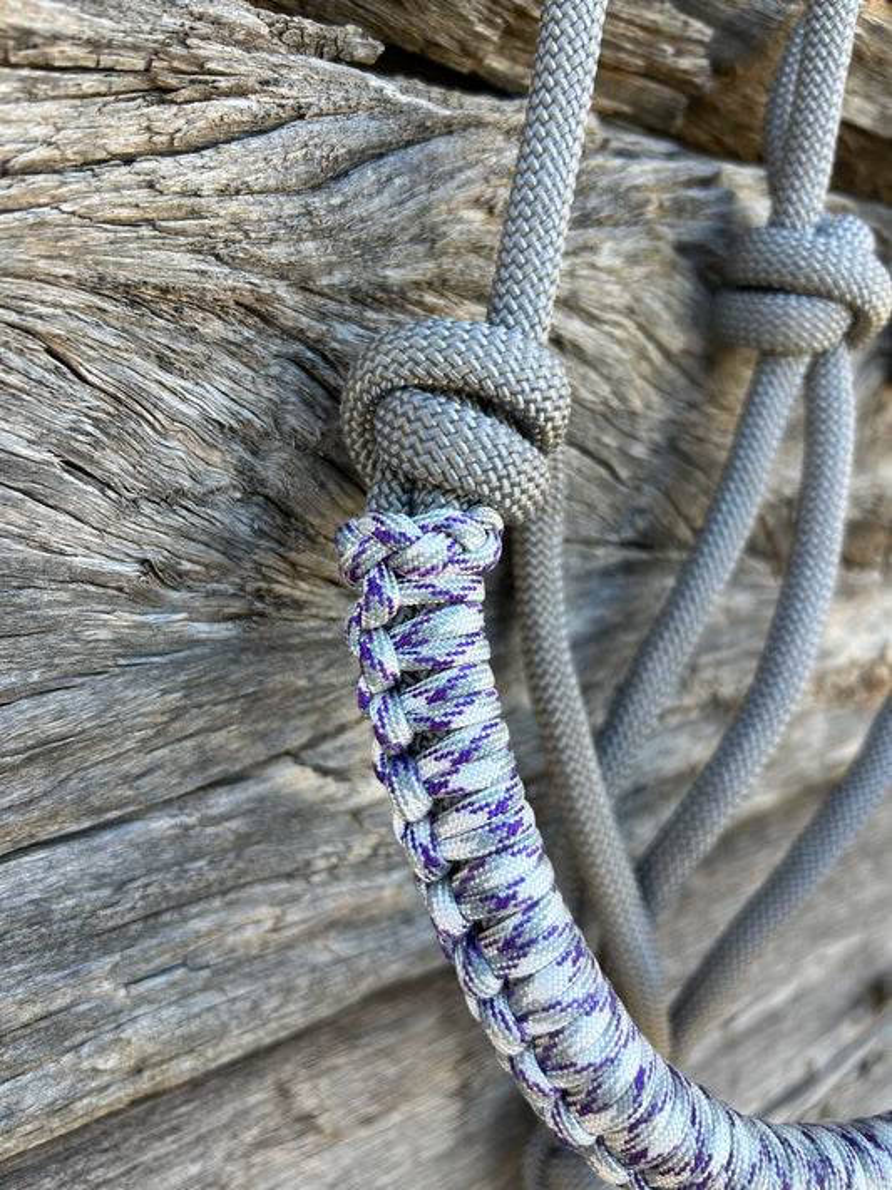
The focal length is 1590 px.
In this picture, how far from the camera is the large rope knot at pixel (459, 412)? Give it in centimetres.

20.7 cm

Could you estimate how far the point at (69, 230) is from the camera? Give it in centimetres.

20.5 cm

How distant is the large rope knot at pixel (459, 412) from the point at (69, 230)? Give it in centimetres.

5.6 cm

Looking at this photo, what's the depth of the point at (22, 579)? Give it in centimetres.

20.9 cm

